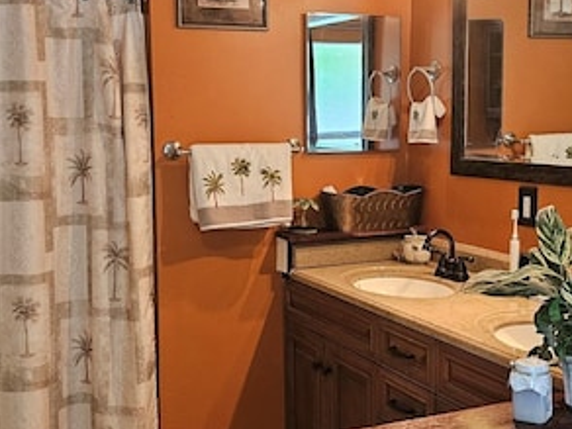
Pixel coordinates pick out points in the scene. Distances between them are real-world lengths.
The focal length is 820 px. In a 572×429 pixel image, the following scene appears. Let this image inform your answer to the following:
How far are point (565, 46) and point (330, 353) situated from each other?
4.06 ft

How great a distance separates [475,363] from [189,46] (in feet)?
4.90

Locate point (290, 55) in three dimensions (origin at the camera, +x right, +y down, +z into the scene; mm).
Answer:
(19, -581, 3011)

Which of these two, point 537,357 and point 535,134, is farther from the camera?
point 535,134

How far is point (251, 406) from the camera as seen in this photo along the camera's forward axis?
3089mm

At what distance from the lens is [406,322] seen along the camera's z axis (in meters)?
2.31

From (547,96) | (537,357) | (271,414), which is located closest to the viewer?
(537,357)

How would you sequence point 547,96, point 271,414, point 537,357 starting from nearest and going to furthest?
point 537,357
point 547,96
point 271,414

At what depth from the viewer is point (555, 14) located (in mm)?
2501

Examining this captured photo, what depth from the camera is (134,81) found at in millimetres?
2777

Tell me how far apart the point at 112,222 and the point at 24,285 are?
350 mm

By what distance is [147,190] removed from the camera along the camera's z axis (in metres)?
2.82

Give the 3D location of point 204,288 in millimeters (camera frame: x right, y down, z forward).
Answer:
(-292, 268, 2967)

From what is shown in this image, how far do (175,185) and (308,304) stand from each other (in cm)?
63

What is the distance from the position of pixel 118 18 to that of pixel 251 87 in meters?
0.52

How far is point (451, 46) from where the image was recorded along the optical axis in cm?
297

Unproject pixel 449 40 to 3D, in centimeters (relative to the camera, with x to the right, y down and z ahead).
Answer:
(60, -64, 298)

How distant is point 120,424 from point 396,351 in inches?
41.4

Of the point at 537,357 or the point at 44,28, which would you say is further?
the point at 44,28

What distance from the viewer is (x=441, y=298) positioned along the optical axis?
2520 mm

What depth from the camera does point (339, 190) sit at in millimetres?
3154

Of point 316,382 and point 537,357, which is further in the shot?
point 316,382

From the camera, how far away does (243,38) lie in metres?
2.93
